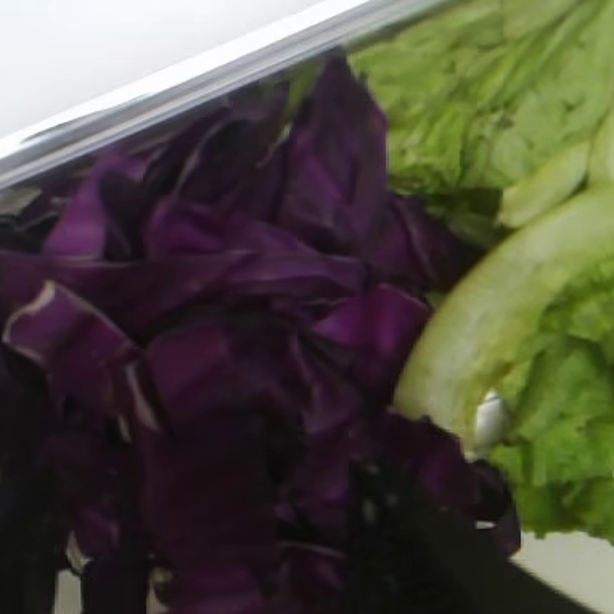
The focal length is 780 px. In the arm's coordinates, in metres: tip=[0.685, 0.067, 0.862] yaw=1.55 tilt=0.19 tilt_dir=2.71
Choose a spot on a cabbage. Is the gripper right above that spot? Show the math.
Cabbage: pixel (211, 344)
Spot straight below the gripper: (189, 461)
Offset right in the picture: about 0.004 m
Offset up in the picture: about 0.023 m
Picture right, in the arm's axes = (cos(yaw), sin(yaw)) = (cos(1.55), sin(1.55)) = (0.021, 1.000)
Picture up, in the arm's axes = (-sin(yaw), cos(yaw)) = (-1.000, 0.021)
Move = offset right * picture right + offset up * picture up = 0.004 * (0.021, 1.000) + 0.023 * (-1.000, 0.021) = (-0.023, 0.004) m
Goal = tip + move = (0.685, 0.067) + (-0.023, 0.004) = (0.662, 0.071) m
Distance to move = sqrt((-0.023)^2 + 0.004^2) = 0.023 m
Lined up (within 0.02 m)? 0.023 >= 0.02, so no
